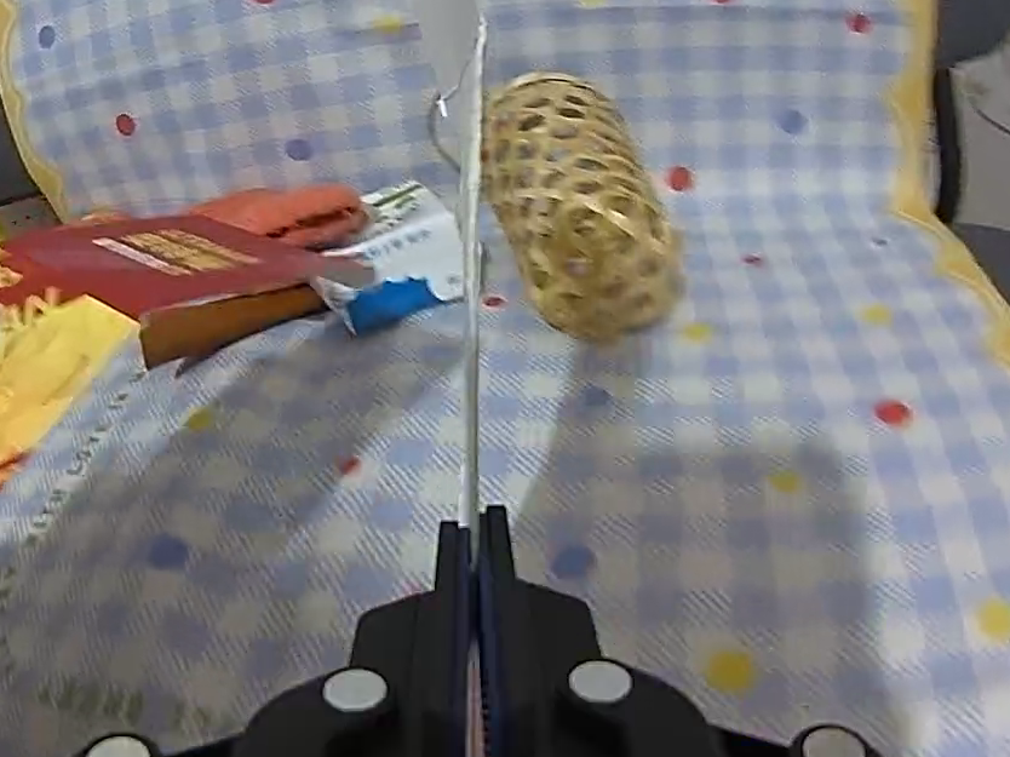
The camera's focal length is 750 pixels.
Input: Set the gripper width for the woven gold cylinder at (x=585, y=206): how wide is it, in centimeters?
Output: approximately 7.0 centimeters
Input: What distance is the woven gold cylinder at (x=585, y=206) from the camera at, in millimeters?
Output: approximately 287 millimeters
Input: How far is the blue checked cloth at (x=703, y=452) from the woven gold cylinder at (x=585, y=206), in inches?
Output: approximately 4.1 inches
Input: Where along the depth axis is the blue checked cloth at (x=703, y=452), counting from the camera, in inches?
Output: approximately 10.3 inches
